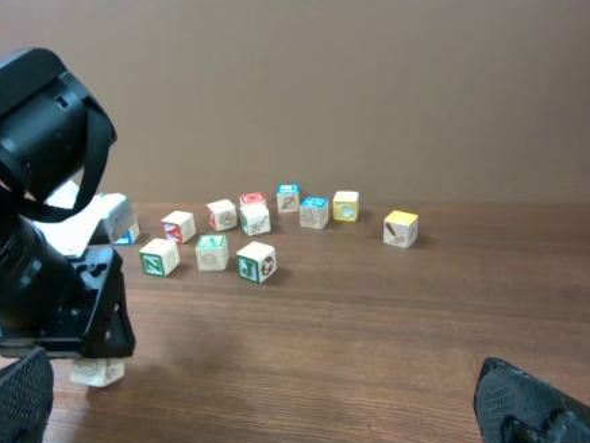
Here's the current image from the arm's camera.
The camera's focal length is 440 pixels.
depth check: the point at column 45, row 415 beyond the point at column 451, row 172?
(A) Yes
(B) No
B
So how far away from us is the point at column 394, row 174 in this picture?
(A) 15.4 inches
(B) 24.1 inches
(C) 37.7 inches
B
What distance is the point at column 159, row 130 from the camera at?
(A) 12.2 inches
(B) 24.7 inches
B
Identify the one closer to the camera: the point at column 53, row 276 or the point at column 370, row 120.
(A) the point at column 53, row 276
(B) the point at column 370, row 120
A
What's the range from the camera to the point at column 525, row 311?
(A) 15.9 inches
(B) 134.5 inches
(C) 65.9 inches
(D) 32.3 inches
A
distance from the point at column 45, row 415 to the point at column 370, row 120?
(A) 3.4 inches
(B) 21.4 inches
(C) 11.6 inches
(D) 6.3 inches
B
